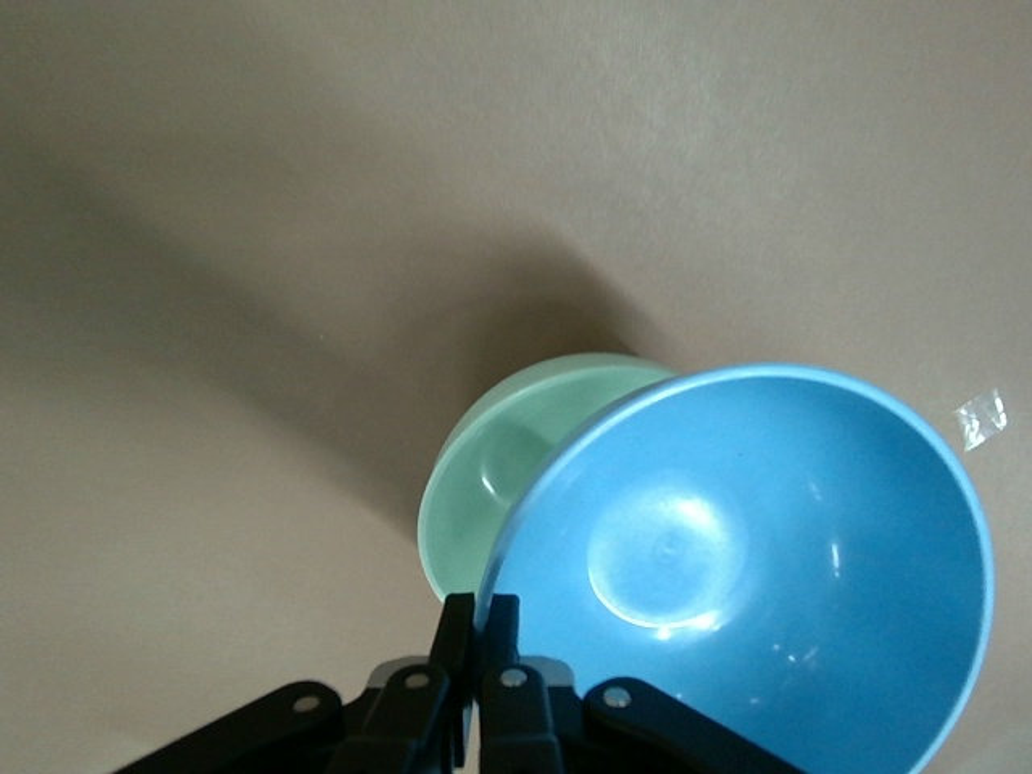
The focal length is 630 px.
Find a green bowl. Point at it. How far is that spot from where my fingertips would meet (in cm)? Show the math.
Where the fingertips would meet: pixel (481, 630), depth ≈ 16.4 cm
Green bowl: pixel (484, 476), depth ≈ 24.6 cm
Forward = object depth - fingertip depth = 24.6 - 16.4 = 8.2 cm
Right of the fingertips ≈ -0.4 cm
Down from the fingertips ≈ -3.0 cm
Distance = sqrt(forward^2 + right^2 + down^2) = sqrt(8.2^2 + (-0.4)^2 + (-3.0)^2) = 8.7 cm
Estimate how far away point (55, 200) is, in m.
0.207
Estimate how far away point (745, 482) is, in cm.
18.7
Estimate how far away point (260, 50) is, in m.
0.197
